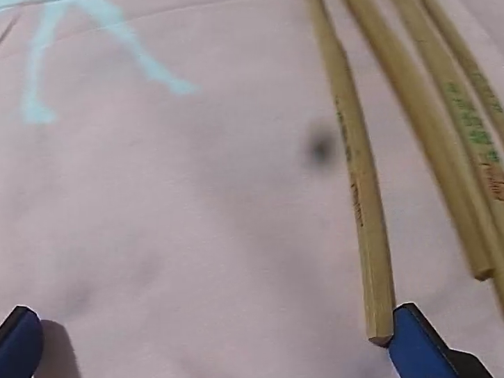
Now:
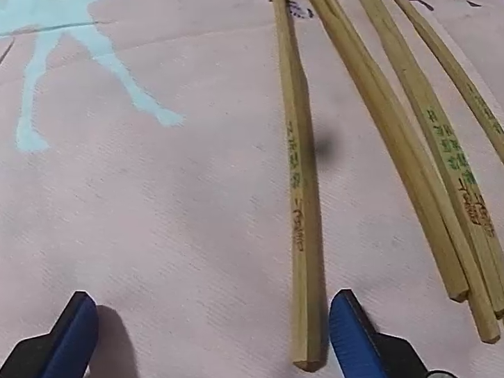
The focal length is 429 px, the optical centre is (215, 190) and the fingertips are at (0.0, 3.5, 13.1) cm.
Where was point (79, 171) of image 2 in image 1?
[88, 143]
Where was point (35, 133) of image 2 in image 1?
[41, 106]
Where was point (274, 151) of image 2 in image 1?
[291, 119]
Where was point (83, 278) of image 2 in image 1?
[90, 254]
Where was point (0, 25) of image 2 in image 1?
out of view
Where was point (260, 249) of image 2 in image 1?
[277, 220]
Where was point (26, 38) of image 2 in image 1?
[31, 10]
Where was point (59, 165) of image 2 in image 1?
[67, 137]
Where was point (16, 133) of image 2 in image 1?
[22, 105]
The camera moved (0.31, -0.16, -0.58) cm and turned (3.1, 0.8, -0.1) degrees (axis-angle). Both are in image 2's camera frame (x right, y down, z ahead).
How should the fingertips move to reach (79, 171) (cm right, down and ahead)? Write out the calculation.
Same point in image 1: (88, 143)
Lens distortion: small
Corrected for the turn = (88, 143) rotated by (-3.1, -0.8, 0.1) degrees = (82, 166)
Disparity in y = 166 - 171 = -5 px, too small to triangulate
Depth ≈ 14.6 cm
Right of the camera ≈ -4.8 cm
Down from the camera ≈ -0.7 cm
From the fingertips = (right, down, depth) - fingertips = (-4.8, -0.7, 14.6) - (0.0, 3.5, 13.1) = (-4.8, -4.2, 1.5) cm
Is that point where the fingertips would close? no
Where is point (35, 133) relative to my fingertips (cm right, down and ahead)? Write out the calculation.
Same point in image 1: (41, 106)
Lens distortion: too large to triangulate
Depth ≈ 15.4 cm
Right of the camera ≈ -7.0 cm
Down from the camera ≈ -2.2 cm
From the fingertips = (right, down, depth) - fingertips = (-7.0, -2.2, 15.4) - (0.0, 3.5, 13.1) = (-7.0, -5.7, 2.3) cm
Is that point where the fingertips would close? no
